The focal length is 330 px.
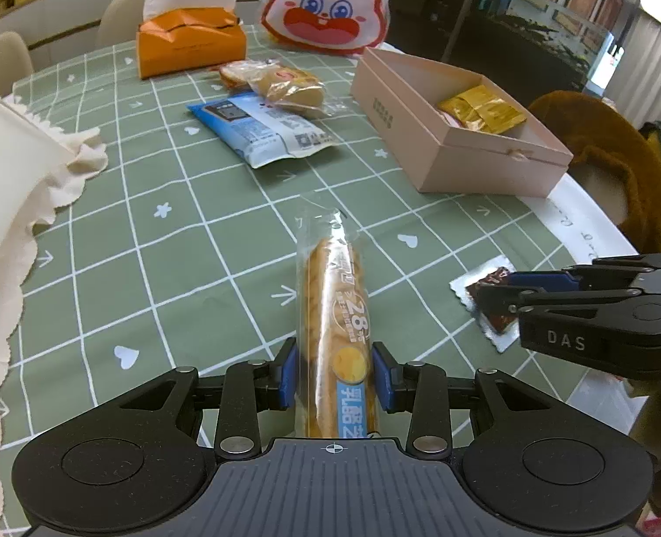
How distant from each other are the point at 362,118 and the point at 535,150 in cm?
19.1

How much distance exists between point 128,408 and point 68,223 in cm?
20.2

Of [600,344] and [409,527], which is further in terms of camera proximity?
[600,344]

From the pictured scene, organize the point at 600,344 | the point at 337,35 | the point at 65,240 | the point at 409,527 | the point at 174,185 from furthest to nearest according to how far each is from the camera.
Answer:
1. the point at 337,35
2. the point at 174,185
3. the point at 65,240
4. the point at 600,344
5. the point at 409,527

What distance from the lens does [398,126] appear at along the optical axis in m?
0.286

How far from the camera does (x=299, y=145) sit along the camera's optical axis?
0.265 meters

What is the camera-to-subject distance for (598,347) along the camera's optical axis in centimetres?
8.9

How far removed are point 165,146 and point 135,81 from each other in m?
0.200

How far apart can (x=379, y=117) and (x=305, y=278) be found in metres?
0.241

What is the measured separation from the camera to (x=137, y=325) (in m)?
0.161

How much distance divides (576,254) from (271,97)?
0.356 metres

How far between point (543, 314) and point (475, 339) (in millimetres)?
83

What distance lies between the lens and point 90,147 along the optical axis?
23.1 centimetres

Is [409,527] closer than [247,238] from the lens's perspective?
Yes

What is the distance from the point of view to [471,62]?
5.924ft

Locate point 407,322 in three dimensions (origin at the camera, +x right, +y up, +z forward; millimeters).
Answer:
(47, -33, 195)

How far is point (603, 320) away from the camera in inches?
3.56

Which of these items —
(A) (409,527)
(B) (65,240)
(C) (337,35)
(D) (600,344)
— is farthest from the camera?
(C) (337,35)

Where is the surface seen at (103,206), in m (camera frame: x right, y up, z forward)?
(-0.174, 0.048, 0.204)

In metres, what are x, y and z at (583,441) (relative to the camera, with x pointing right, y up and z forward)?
(0.057, -0.039, 0.049)

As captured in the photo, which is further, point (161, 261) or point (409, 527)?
point (161, 261)

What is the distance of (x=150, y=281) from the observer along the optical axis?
0.588 ft

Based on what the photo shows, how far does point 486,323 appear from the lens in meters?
0.205
